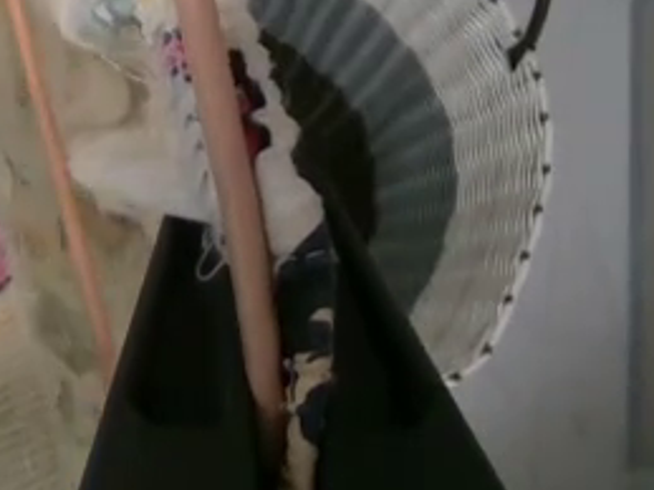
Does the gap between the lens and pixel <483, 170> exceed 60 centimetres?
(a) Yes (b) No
a
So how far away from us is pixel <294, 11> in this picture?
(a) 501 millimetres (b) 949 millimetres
b
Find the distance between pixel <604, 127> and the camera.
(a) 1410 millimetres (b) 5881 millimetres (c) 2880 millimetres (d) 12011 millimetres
a
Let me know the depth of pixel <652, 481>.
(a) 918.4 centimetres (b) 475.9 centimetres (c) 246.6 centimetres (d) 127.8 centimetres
d
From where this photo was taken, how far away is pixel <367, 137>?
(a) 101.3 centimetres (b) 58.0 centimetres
a
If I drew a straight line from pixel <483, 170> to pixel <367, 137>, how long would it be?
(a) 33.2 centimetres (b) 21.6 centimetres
b
